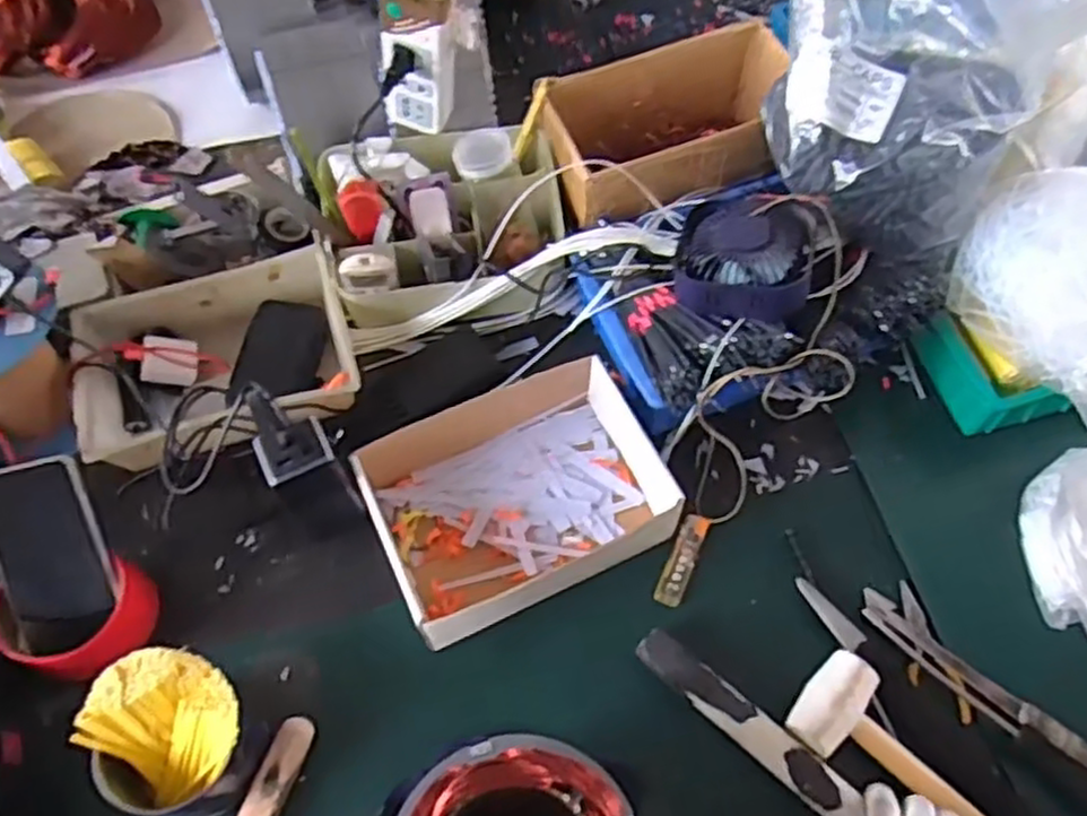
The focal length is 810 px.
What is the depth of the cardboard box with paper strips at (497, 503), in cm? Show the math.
Edge pixels: (386, 559), (645, 432)
Real span ≈ 25.9 cm
Span in pixels = √((645 - 386)² + (559 - 432)²) = 288 px
Distance from the camera = focal length × real span / span in pixels = 810 × 25.9 / 288 = 72.8 cm
